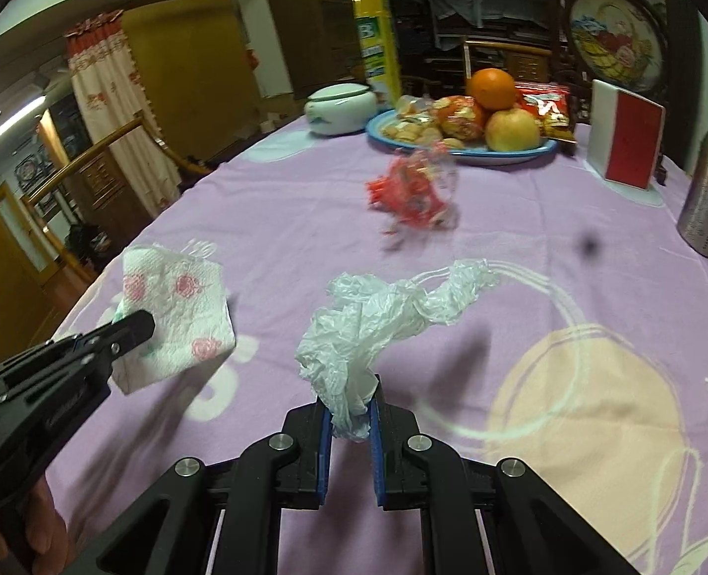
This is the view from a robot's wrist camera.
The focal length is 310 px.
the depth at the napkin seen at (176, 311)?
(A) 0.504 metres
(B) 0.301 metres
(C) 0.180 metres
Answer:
C
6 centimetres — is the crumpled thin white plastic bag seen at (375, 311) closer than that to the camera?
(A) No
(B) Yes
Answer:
A
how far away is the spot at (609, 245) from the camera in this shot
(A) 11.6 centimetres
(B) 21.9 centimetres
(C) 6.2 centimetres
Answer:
B
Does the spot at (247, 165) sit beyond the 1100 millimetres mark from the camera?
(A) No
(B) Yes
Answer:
A
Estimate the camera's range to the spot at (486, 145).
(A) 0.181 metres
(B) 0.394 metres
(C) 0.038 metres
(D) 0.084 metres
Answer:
B
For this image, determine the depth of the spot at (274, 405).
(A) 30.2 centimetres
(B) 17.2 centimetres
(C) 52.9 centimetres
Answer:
B
